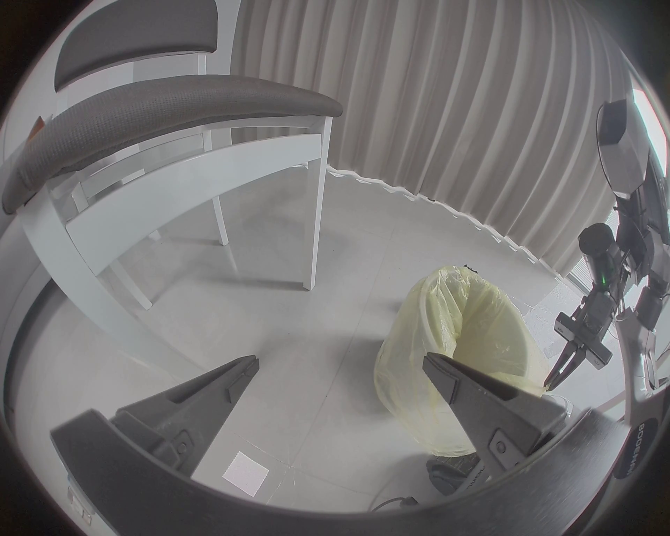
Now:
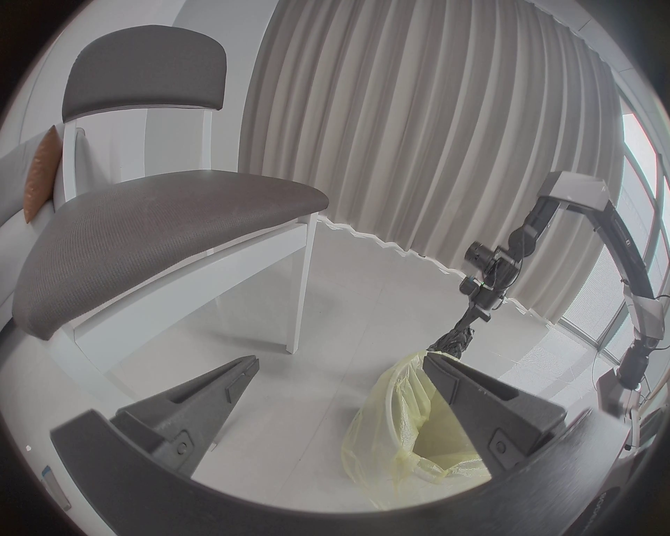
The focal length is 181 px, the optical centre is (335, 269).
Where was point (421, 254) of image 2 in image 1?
[430, 198]
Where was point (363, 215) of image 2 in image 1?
[368, 159]
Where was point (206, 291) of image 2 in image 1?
[223, 173]
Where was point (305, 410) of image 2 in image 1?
[328, 345]
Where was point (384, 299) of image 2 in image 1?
[396, 238]
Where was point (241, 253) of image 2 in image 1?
[260, 138]
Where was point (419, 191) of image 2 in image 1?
[426, 132]
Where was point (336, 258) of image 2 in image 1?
[344, 202]
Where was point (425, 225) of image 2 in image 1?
[434, 168]
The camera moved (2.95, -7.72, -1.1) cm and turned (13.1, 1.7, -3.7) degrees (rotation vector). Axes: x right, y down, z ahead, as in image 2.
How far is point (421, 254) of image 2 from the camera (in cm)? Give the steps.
Same point in image 1: (430, 198)
Lens distortion: too large to triangulate
Depth by eye ≈ 134.6 cm
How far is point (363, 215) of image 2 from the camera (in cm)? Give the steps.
Same point in image 1: (368, 159)
Lens distortion: too large to triangulate
Depth by eye ≈ 135.2 cm
